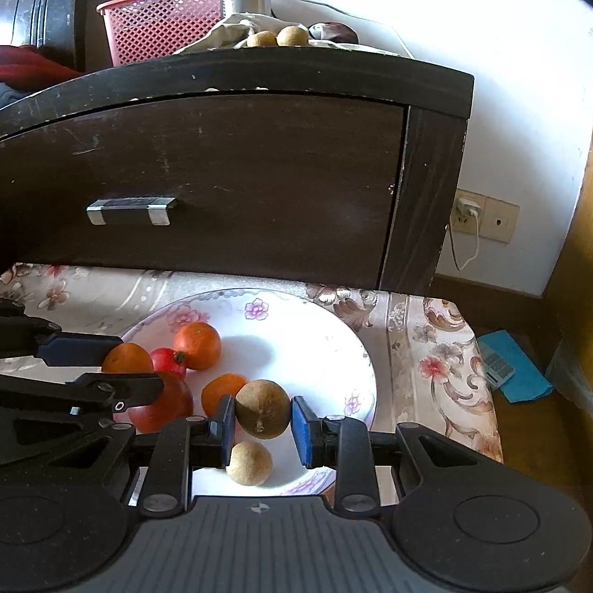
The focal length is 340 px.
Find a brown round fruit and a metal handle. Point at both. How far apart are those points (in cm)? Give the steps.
Brown round fruit: pixel (263, 402), depth ≈ 13.5 cm
Metal handle: pixel (122, 210), depth ≈ 27.5 cm
Gap across the image ≈ 18.3 cm
Depth gap = 27.5 − 13.5 = 14.0 cm
Distance = √(gap across the image² + depth gap²) = √(18.3² + 14.0²) = 23.0 cm
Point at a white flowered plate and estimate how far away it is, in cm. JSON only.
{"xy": [281, 338], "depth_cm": 25.7}
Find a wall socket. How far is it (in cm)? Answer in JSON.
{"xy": [499, 217], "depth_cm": 54.6}
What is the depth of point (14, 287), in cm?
34.8
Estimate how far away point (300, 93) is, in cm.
20.0
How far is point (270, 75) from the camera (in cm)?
19.3
